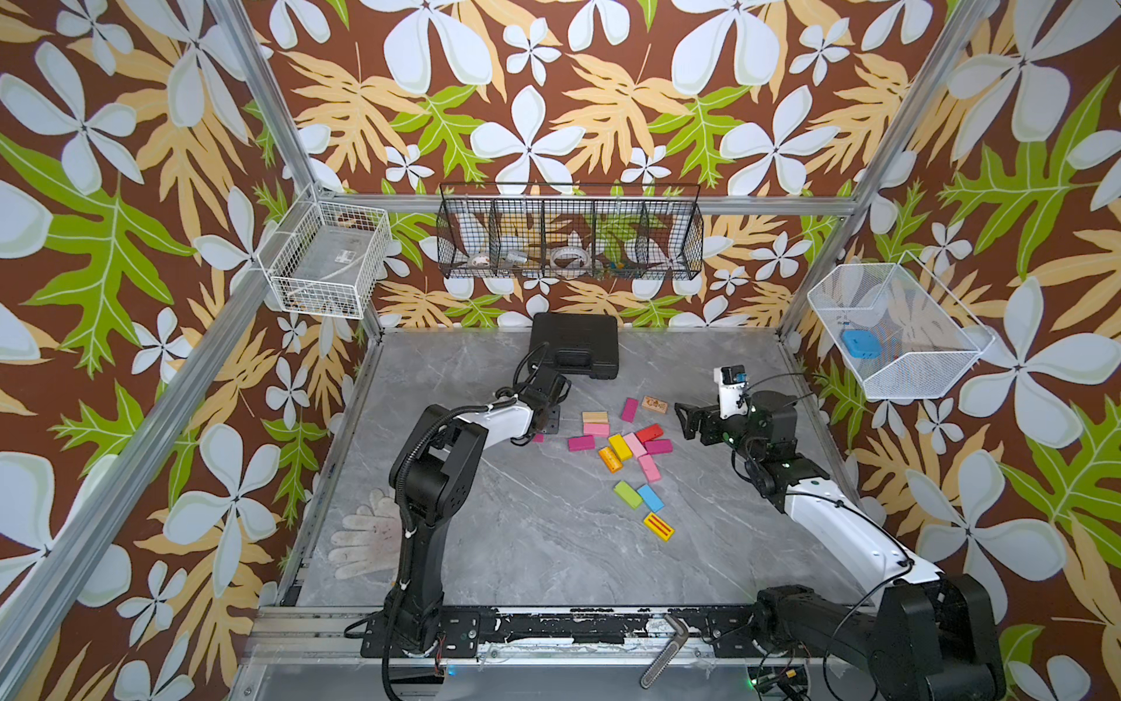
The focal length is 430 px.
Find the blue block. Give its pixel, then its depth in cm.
(653, 500), 91.4 cm
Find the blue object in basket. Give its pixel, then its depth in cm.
(861, 344), 83.6 cm
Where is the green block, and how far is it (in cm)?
(623, 490), 92.0 cm
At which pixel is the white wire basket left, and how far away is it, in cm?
(323, 257), 85.7 cm
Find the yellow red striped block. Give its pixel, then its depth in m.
(661, 528), 0.863 m
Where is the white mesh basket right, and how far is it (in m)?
(902, 337), 0.829 m
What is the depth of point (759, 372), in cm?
115.1
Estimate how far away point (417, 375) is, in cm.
113.2
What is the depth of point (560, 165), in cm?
89.4
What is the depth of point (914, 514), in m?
0.81
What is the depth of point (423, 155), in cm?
87.8
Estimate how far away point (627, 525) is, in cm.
88.2
